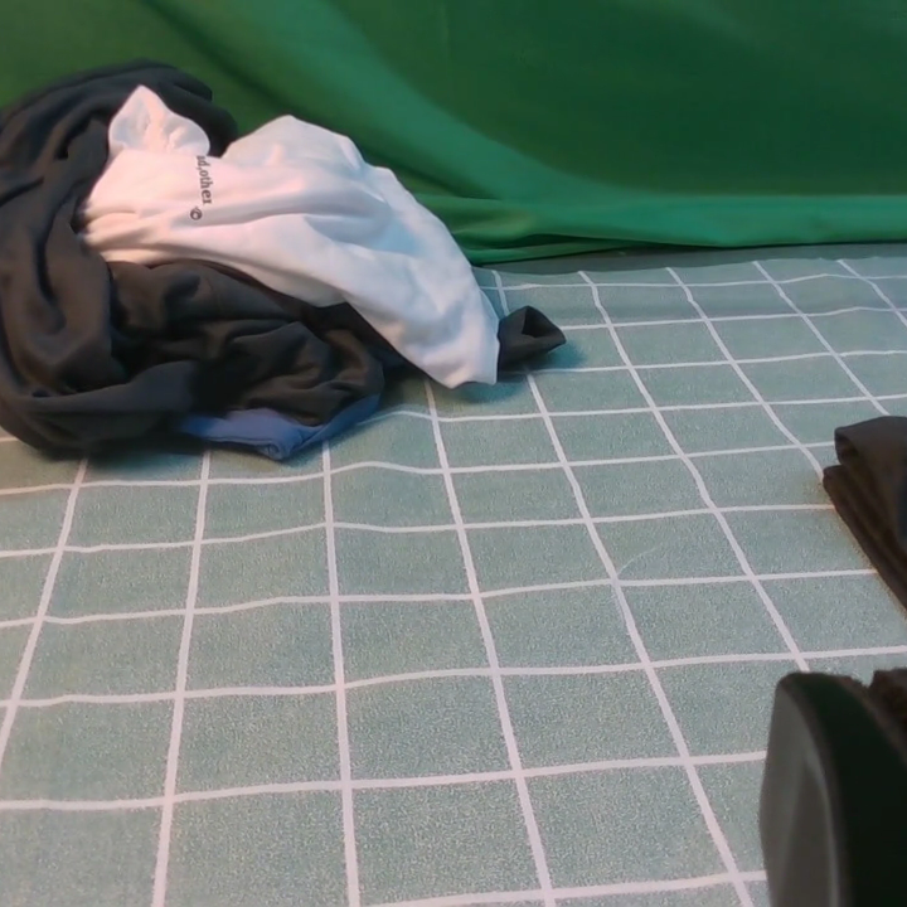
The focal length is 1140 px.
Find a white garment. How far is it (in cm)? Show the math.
Position in the image: (280, 209)
Opposite edges: (111, 155), (481, 293)
Apparent size = √((481 − 111)² + (293 − 155)²) = 395 px
Actual size ≈ 16.1 cm
Depth = focal length × actual size ÷ apparent size = 1140 × 16.1 ÷ 395 = 46.5 cm
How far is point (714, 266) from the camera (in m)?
0.604
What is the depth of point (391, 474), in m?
0.437
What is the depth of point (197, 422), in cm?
44.5
